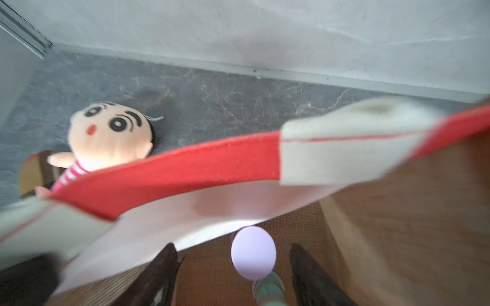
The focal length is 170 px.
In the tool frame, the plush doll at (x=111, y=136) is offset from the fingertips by 16.5 centimetres left, 0.6 centimetres up and 14.5 centimetres forward.
